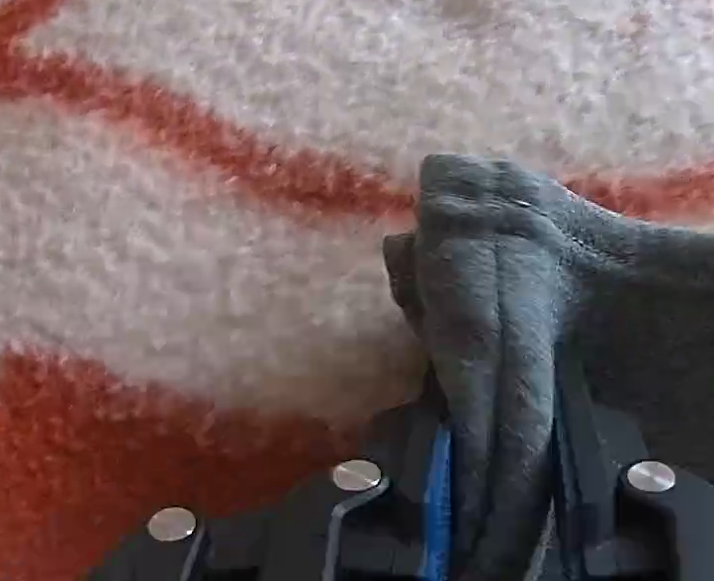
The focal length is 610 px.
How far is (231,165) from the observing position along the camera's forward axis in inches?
5.46

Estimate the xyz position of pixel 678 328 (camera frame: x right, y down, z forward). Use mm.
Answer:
(71, 10, 124)

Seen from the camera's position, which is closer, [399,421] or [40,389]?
[399,421]

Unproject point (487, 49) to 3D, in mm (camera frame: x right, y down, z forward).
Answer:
(33, -63, 150)

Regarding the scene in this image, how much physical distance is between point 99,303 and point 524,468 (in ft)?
0.316

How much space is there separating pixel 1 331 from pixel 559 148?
0.477 ft

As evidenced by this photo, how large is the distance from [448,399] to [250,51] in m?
0.097

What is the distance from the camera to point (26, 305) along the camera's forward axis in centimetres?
12.9

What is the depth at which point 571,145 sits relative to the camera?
0.478ft

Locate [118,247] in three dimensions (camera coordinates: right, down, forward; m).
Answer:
(-0.056, -0.008, 0.134)

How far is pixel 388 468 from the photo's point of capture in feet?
0.283

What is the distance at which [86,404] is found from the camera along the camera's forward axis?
128 millimetres

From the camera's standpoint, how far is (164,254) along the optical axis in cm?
13.5

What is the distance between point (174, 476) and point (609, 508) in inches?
3.61

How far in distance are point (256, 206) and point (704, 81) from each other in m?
0.133

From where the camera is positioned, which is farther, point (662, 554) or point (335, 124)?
point (335, 124)

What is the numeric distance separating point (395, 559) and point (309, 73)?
11.3cm

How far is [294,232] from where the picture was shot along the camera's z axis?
138mm

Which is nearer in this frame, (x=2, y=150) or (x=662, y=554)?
(x=662, y=554)

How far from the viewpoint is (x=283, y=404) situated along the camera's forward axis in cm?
13.2

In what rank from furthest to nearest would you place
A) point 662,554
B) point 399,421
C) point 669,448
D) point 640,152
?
1. point 640,152
2. point 669,448
3. point 399,421
4. point 662,554

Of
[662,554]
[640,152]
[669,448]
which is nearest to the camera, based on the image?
[662,554]

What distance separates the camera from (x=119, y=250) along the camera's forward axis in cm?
13.4
